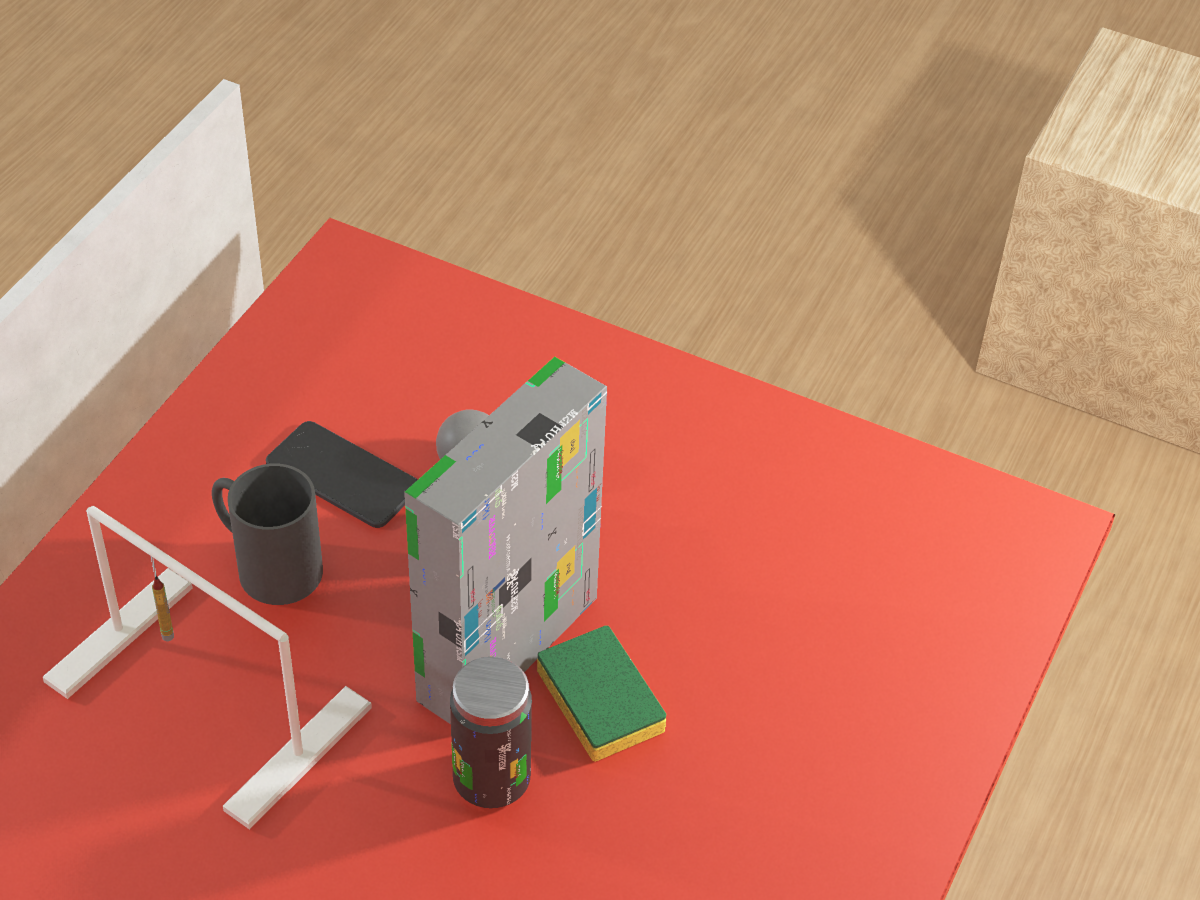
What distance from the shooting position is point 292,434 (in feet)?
6.955

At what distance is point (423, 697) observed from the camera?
1.905 metres

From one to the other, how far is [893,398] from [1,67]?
1674mm

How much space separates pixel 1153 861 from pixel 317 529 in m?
1.312

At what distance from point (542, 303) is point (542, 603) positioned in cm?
47.0

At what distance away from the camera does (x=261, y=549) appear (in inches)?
75.88

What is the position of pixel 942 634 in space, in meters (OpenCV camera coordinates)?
(0.321, 0.173, 1.989)

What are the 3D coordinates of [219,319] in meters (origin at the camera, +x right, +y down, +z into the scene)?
(-0.437, -0.150, 2.439)

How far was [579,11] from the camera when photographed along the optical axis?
3.876 meters

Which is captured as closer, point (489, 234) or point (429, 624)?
point (429, 624)

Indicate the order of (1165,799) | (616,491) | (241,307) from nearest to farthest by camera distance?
(616,491), (241,307), (1165,799)

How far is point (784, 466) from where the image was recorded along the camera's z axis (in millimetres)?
2123

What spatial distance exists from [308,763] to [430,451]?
38.8 centimetres

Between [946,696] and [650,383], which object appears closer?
[946,696]

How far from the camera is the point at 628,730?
6.146 ft

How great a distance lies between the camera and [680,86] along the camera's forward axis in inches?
147.24

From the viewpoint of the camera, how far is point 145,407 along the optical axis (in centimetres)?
235.5
